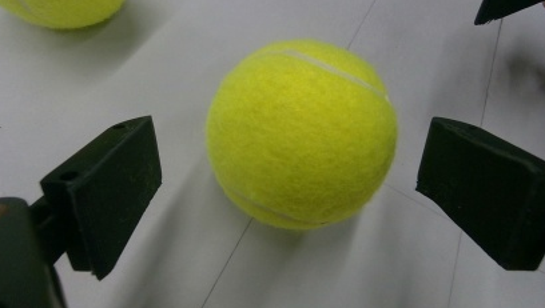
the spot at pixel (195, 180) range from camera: 12.7 cm
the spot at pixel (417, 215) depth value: 14.2 cm
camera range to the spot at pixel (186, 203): 12.2 cm
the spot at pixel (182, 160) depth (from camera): 12.9 cm
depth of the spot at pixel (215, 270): 11.3 cm
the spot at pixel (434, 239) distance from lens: 13.8 cm
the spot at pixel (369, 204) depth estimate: 13.9 cm
